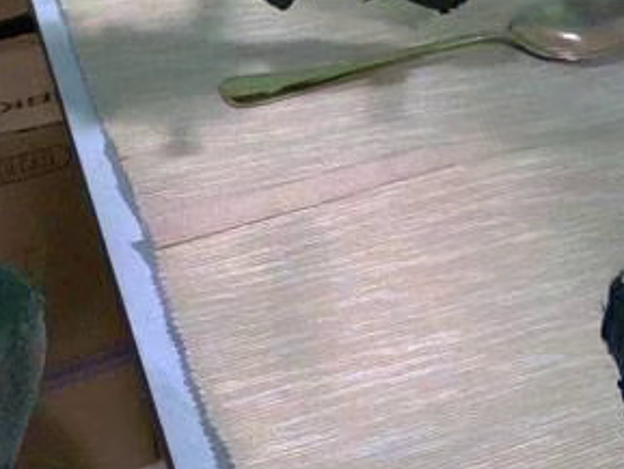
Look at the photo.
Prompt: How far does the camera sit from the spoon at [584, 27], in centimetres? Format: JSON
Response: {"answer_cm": 38.1}

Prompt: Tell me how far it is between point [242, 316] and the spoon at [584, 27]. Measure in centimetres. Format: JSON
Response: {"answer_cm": 20.8}

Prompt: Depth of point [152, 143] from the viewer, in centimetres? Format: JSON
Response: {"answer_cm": 33.4}

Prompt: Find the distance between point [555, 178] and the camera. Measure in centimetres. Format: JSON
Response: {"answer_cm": 32.6}

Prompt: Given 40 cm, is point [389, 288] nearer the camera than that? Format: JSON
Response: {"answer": true}

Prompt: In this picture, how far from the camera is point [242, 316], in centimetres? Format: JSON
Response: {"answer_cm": 27.8}

